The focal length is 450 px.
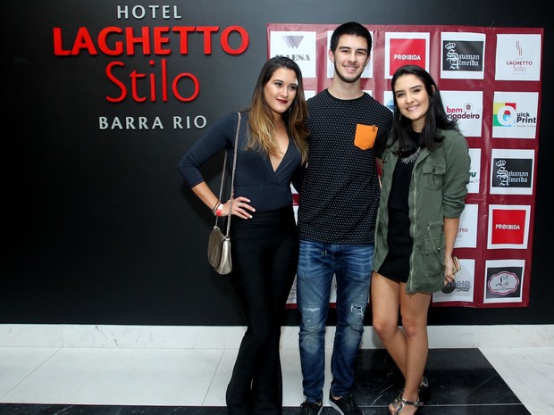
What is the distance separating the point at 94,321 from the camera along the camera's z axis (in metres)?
3.07

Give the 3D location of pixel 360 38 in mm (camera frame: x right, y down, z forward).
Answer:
(387, -782, 2094)

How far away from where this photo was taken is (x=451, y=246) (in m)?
2.11

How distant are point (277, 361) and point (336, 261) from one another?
56 cm

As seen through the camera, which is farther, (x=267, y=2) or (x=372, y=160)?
(x=267, y=2)

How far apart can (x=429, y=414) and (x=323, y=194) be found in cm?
130

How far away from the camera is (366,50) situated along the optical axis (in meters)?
2.12

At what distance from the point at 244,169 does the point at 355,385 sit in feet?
4.86

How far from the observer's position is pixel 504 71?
112 inches

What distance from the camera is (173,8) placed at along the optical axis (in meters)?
2.79

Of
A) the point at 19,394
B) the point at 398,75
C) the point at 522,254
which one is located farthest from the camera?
the point at 522,254

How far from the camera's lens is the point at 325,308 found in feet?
7.45

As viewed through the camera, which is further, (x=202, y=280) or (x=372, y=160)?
(x=202, y=280)

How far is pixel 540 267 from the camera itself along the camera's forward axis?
305 cm

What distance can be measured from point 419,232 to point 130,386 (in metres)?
1.85

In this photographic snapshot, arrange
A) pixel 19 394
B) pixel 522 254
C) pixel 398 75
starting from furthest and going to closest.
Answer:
pixel 522 254, pixel 19 394, pixel 398 75

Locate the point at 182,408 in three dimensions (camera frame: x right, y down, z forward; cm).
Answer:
(-50, 107, 240)

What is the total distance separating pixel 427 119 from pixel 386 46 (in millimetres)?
989

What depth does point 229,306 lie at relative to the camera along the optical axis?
120 inches

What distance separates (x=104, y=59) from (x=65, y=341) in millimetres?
1890

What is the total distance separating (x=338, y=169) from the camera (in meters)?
2.13

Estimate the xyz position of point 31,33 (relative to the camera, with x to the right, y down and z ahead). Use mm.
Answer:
(-1532, -1088, 2822)
